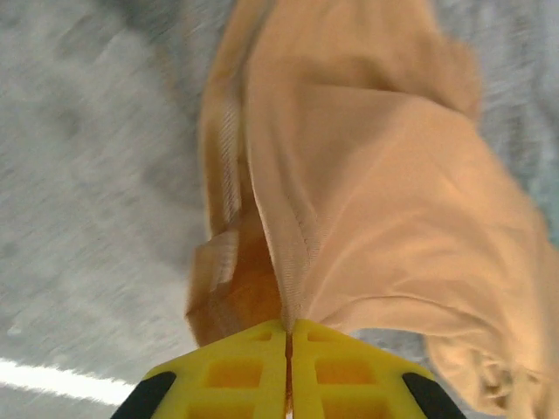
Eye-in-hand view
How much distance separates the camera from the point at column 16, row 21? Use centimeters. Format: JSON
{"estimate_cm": 11.0}

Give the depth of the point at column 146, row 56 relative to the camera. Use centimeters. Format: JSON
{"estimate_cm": 13.3}

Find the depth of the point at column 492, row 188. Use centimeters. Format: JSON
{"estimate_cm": 25.3}

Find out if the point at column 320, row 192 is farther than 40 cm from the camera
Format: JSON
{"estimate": false}

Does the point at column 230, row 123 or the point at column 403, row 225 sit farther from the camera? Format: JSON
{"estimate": "point at column 403, row 225"}

